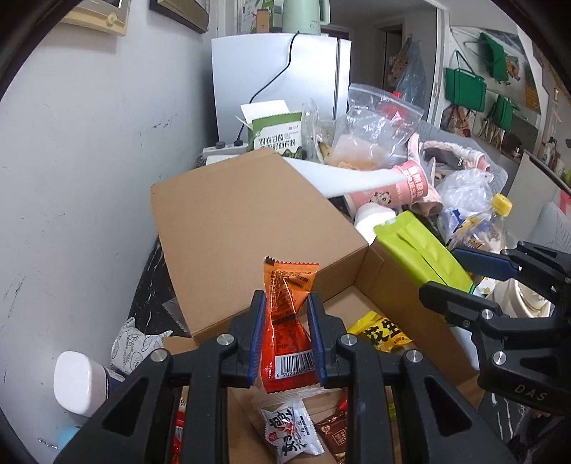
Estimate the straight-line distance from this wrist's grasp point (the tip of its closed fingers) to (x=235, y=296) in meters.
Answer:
0.091

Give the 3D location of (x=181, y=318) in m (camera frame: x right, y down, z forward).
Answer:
(-0.136, 0.102, 0.255)

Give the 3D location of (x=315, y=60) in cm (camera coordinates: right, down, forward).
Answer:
(11.3, -65.0, 58.0)

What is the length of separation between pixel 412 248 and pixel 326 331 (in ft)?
0.284

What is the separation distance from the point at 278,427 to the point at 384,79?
3.189 m

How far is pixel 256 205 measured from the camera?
28.3 centimetres

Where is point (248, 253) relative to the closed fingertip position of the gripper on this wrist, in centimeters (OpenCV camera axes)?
(-3.9, -2.1, 10.7)

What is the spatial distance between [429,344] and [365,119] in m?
0.436

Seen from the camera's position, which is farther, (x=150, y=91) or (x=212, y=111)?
(x=212, y=111)

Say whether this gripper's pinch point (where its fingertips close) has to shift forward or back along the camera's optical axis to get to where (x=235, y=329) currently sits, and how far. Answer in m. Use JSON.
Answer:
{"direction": "back", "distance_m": 0.043}

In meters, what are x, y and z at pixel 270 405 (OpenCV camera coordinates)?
(-0.014, 0.165, 0.175)

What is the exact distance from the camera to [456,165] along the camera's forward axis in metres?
0.450

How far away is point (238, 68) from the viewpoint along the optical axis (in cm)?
57.7

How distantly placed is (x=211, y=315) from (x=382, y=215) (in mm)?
316

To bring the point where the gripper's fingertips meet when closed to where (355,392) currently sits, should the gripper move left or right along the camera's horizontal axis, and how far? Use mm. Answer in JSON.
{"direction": "right", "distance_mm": 22}

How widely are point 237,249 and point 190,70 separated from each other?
724 mm

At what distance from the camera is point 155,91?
0.361m

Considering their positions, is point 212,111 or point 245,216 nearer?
point 245,216

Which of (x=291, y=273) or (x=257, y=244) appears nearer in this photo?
(x=291, y=273)

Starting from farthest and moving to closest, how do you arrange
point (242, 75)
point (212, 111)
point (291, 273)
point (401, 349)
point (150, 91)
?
point (212, 111)
point (242, 75)
point (150, 91)
point (401, 349)
point (291, 273)

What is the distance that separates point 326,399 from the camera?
7.89 inches

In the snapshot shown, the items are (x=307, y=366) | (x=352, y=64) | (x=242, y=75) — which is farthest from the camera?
(x=352, y=64)

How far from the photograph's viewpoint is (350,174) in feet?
1.183

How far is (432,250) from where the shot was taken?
12.7 cm

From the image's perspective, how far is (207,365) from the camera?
0.208 feet

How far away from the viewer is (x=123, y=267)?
29.5 cm
